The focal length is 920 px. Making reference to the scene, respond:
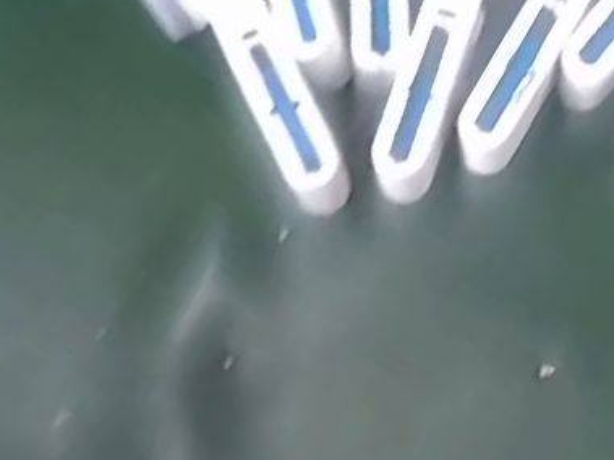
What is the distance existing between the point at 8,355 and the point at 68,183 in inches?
3.23

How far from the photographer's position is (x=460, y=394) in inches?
15.66

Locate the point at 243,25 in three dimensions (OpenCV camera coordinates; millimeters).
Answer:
(-27, -89, 399)

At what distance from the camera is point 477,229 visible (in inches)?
15.82

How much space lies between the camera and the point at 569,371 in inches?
15.51

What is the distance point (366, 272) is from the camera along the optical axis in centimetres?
40.1

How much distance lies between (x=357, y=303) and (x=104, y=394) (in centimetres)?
11.1

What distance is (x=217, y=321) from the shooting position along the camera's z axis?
402 millimetres

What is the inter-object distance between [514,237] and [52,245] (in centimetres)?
20.5

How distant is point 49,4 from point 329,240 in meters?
0.197

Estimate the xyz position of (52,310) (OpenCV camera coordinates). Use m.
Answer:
(-0.109, 0.034, 0.417)

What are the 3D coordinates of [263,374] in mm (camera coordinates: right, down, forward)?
(-17, 60, 393)

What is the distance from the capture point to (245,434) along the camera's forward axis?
0.387 metres

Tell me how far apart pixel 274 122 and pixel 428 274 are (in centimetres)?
9.4

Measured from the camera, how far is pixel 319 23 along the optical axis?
1.291 ft

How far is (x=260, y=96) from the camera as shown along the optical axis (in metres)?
0.387

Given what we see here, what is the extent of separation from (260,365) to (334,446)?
0.046 m

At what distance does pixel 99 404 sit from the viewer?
1.301ft
